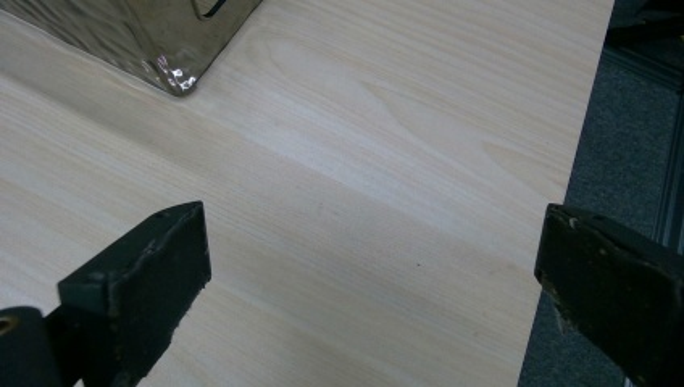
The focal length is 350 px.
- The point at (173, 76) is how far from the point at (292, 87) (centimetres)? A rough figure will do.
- 7 centimeters.
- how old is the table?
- Can't tell the table's age from a photo.
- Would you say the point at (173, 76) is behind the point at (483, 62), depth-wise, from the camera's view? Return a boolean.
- False
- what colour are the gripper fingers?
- They're black, with some scuffs.
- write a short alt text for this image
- Two dark gripper jaws over a wood-grain tabletop, with the corner of a shiny, rippled object at the top left.
